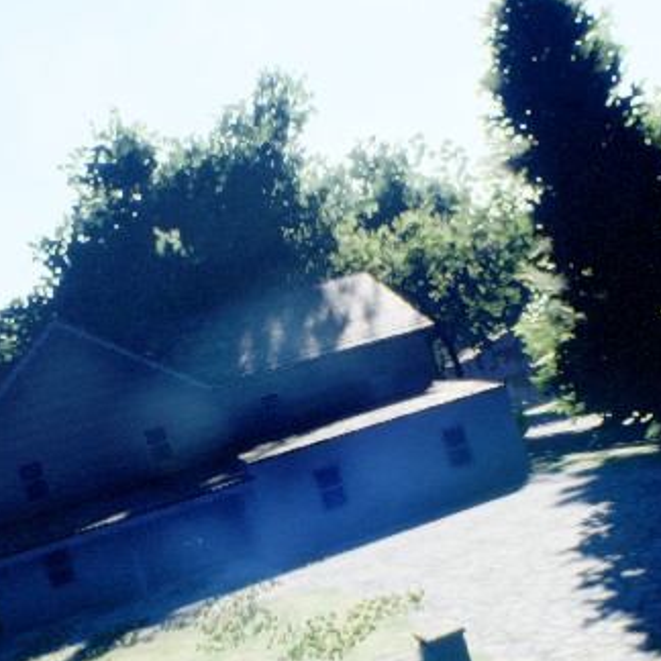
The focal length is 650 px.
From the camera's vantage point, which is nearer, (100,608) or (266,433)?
(100,608)

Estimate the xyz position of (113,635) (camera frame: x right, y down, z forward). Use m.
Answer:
(-5.86, 8.23, 16.13)

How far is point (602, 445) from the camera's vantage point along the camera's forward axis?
25423 mm

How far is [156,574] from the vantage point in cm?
2436

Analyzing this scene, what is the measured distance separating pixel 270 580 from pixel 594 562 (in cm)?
965

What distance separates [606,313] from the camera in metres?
19.8

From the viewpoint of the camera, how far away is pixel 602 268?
863 inches

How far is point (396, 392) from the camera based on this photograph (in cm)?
2915

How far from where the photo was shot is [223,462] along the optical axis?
2529 centimetres

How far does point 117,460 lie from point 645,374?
18.8 m

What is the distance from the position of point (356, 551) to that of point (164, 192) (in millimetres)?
30316

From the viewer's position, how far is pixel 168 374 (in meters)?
26.5

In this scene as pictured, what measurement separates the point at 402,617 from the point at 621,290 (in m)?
13.5

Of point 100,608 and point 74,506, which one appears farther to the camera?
point 74,506

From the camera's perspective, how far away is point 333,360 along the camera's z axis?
94.2 feet

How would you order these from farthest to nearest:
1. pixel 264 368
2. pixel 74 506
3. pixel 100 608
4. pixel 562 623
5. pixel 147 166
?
pixel 147 166 > pixel 264 368 > pixel 74 506 > pixel 100 608 > pixel 562 623

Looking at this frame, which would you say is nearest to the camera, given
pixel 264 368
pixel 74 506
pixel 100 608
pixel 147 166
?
pixel 100 608

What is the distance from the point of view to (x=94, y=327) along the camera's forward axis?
40.1 m

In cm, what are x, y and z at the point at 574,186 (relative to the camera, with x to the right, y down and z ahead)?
(755, -427, 2223)

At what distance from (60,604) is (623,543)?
67.0 feet

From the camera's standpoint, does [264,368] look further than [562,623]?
Yes

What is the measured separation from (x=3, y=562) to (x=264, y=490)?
8573 mm

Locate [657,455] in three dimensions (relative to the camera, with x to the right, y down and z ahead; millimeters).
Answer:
(9826, 3929, 20210)
